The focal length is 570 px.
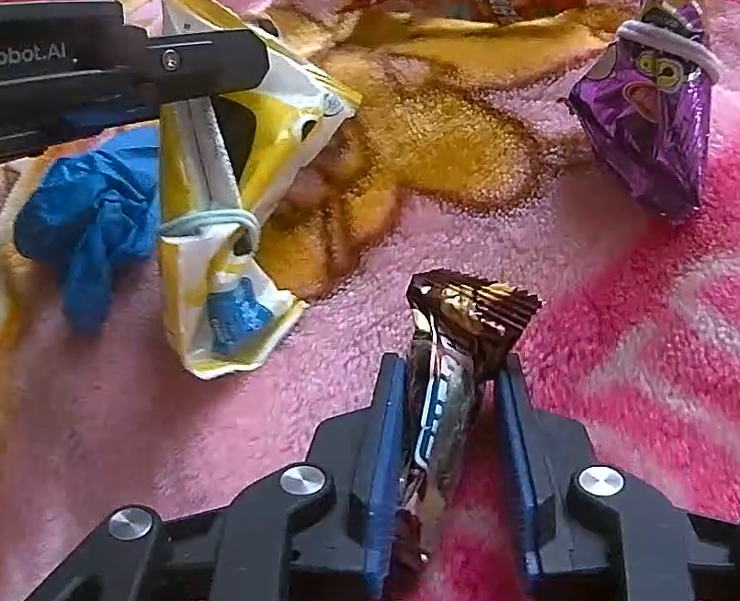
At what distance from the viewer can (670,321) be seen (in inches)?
4.55

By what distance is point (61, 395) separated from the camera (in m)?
0.169

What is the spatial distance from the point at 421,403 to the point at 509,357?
23 millimetres

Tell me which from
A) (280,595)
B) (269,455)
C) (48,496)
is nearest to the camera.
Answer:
(280,595)

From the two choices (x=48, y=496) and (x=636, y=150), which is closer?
(x=636, y=150)

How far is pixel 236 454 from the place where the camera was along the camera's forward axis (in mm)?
137

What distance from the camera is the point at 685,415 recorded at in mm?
104

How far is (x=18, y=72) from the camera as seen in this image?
3.32 inches

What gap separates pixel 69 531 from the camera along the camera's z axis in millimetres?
147

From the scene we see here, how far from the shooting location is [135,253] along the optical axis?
0.184 metres

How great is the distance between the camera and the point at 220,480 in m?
0.134

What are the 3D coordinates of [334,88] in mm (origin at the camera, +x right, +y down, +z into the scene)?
(-13, -68, 175)

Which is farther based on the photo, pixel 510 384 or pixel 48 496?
pixel 48 496

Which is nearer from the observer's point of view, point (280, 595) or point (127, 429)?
point (280, 595)

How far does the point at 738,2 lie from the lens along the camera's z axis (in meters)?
0.156

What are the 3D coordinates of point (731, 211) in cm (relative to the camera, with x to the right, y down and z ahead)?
(9.1, -2.1, 12.1)

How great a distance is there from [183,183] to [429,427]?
0.311ft

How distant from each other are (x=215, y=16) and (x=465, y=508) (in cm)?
15.3

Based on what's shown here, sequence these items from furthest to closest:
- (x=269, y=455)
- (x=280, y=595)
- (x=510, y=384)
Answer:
(x=269, y=455) → (x=510, y=384) → (x=280, y=595)

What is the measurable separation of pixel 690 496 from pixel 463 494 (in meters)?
0.047

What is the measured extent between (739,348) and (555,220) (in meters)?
0.060

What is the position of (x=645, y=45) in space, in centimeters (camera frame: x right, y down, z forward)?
(6.9, -6.4, 12.0)
